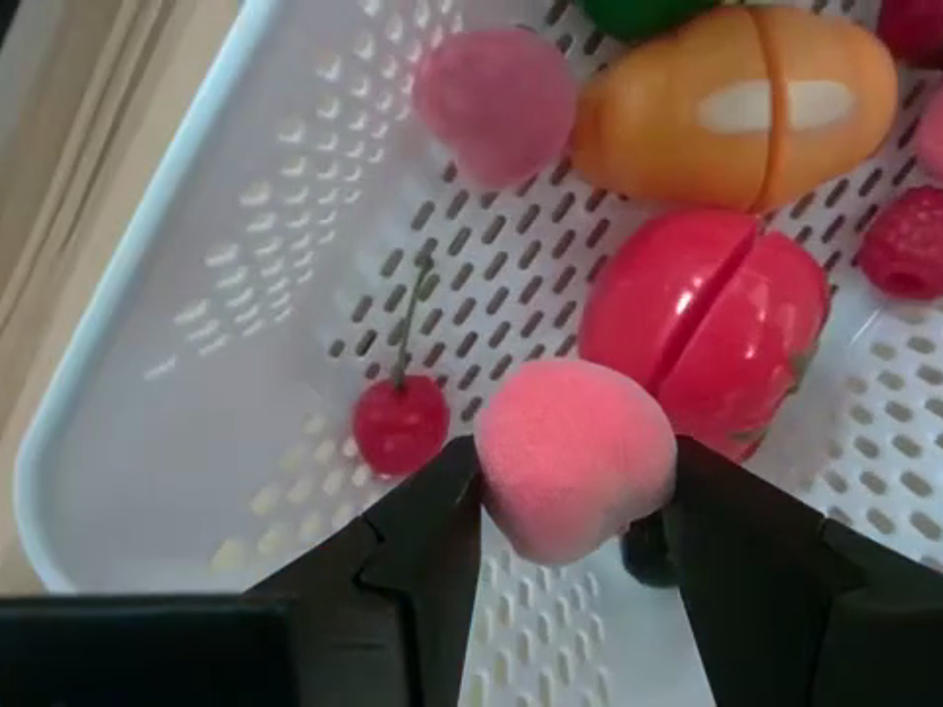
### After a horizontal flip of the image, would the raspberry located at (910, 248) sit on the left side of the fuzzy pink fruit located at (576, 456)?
yes

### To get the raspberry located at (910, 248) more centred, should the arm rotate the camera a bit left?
no

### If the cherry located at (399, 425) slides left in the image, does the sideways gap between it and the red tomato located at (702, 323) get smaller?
no

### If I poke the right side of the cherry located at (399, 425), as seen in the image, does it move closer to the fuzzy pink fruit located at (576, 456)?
no

